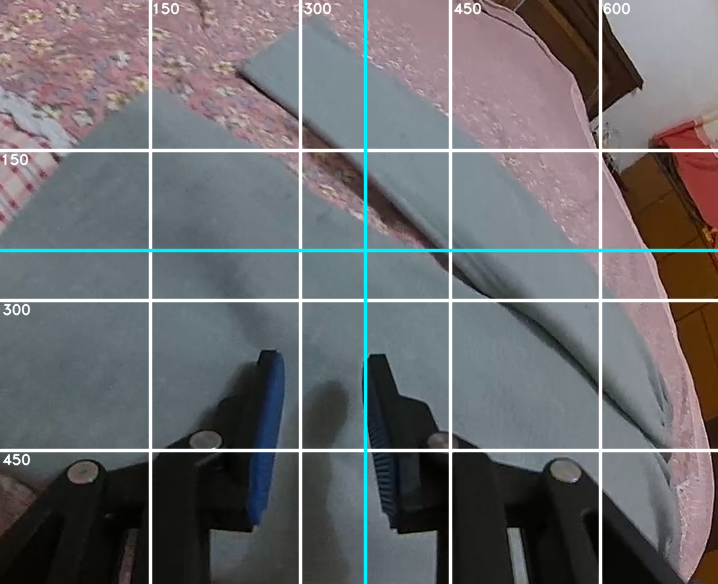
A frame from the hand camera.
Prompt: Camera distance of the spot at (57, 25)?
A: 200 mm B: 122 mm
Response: B

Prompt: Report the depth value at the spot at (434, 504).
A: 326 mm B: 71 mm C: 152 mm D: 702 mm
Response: B

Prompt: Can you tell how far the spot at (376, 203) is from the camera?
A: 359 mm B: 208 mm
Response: B

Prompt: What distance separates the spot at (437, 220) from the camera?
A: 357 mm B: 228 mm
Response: B

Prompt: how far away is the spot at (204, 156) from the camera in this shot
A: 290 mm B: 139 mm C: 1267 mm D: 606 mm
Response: B

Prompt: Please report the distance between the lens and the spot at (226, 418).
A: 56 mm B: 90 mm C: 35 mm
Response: B

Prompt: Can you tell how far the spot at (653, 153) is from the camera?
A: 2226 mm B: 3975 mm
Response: A

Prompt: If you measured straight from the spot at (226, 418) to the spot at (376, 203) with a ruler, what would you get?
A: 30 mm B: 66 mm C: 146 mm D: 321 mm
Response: C

